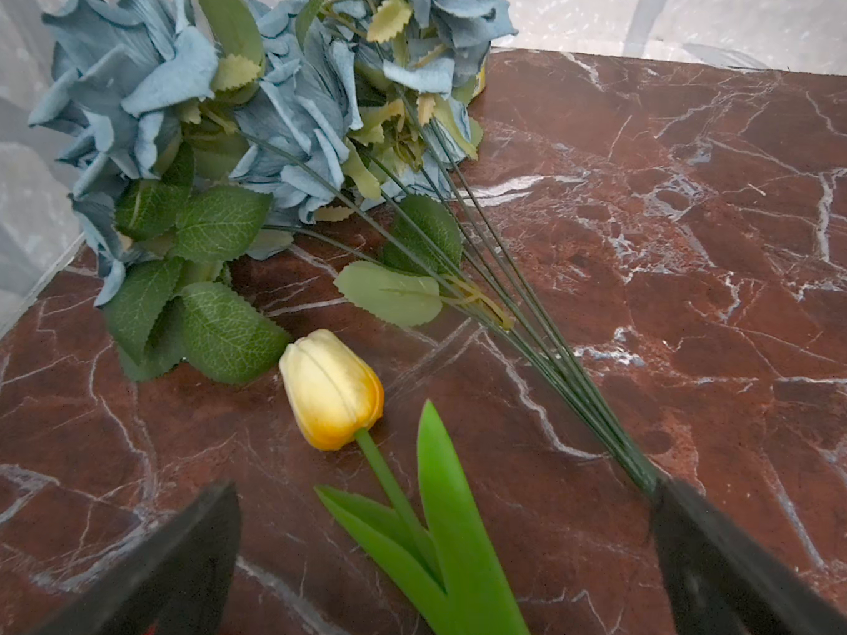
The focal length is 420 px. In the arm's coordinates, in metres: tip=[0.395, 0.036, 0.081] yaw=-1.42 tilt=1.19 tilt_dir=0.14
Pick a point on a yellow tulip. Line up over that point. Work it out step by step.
Yellow tulip: at (332, 389)
Spot straight below the gripper: (445, 535)
Offset right in the picture ~ -0.041 m
Offset up in the picture ~ 0.045 m
Picture right, in the arm's axes = (cos(yaw), sin(yaw)) = (cos(-1.42), sin(-1.42)) = (0.150, -0.989)
Picture up, in the arm's axes = (-sin(yaw), cos(yaw)) = (0.989, 0.150)
Move = offset right * picture right + offset up * picture up = -0.041 * (0.150, -0.989) + 0.045 * (0.989, 0.150) = (0.038, 0.047) m
New position = tip + move = (0.395, 0.036) + (0.038, 0.047) = (0.433, 0.083) m
Length of the move = sqrt(0.038**2 + 0.047**2) = 0.060 m
Lined up to begin with (within 0.02 m)? 0.060 >= 0.02, so no
